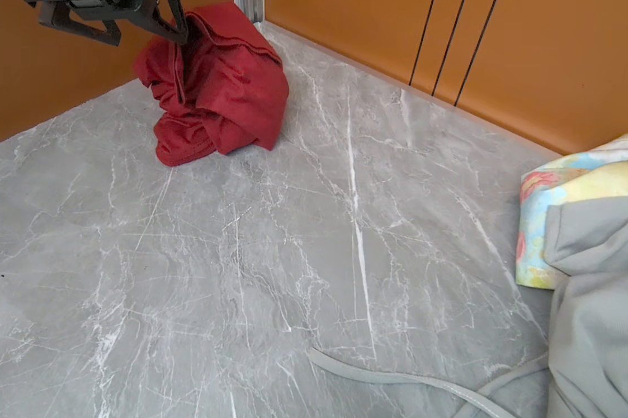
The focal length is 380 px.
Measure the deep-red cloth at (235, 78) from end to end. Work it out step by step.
Real span ≈ 14.9 cm
Endpoints: (156, 99), (281, 66)
Apparent span = sqrt((281 - 156)^2 + (99 - 66)^2) = 129 px
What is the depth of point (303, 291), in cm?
33.2
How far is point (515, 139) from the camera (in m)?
0.448
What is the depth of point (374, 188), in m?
0.407
